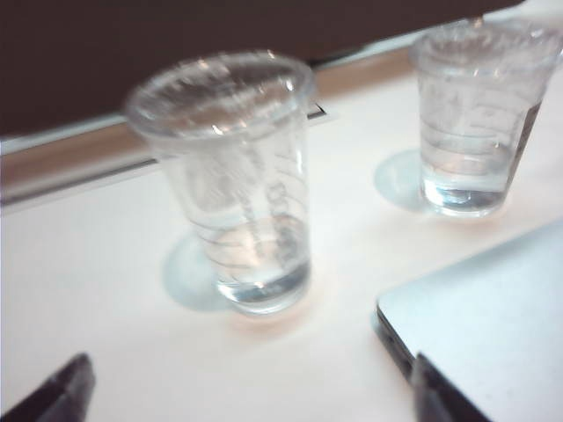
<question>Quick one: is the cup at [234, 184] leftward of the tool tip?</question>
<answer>yes</answer>
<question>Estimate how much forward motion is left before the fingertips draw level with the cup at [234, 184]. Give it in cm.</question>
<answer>11.2</answer>
